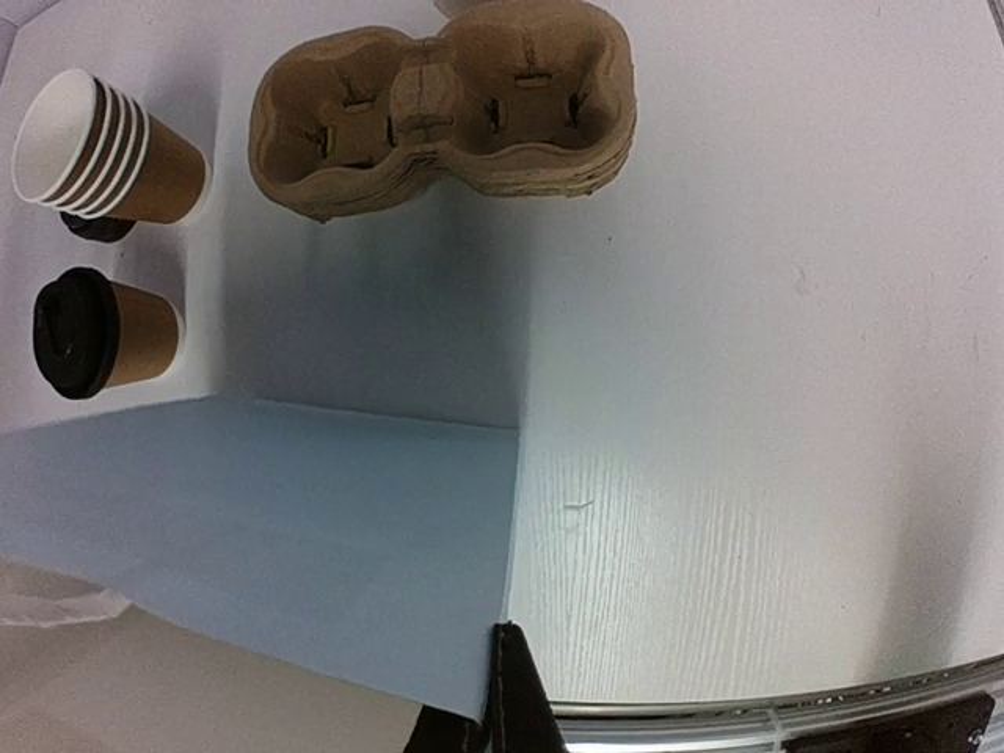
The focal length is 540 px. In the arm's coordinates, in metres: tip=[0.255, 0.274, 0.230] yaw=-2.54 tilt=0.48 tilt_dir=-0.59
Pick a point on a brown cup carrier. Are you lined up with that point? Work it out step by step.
Brown cup carrier: pixel (513, 102)
Where the gripper would land: (559, 456)
Error right in the image ≈ -0.019 m
Error up in the image ≈ 0.206 m
Image right, in the arm's axes = (cos(yaw), sin(yaw)) = (cos(-2.54), sin(-2.54)) = (-0.824, -0.566)
Image up, in the arm's axes = (-sin(yaw), cos(yaw)) = (0.566, -0.824)
Move = error right · image right + error up · image up = -0.019 · (-0.824, -0.566) + 0.206 · (0.566, -0.824) = (0.132, -0.159) m
Target = tip + move = (0.255, 0.274) + (0.132, -0.159) = (0.387, 0.115) m
Distance to move = √(0.132² + (-0.159)²) = 0.207 m
Lined up (within 0.02 m)? 0.207 ≥ 0.02, so no
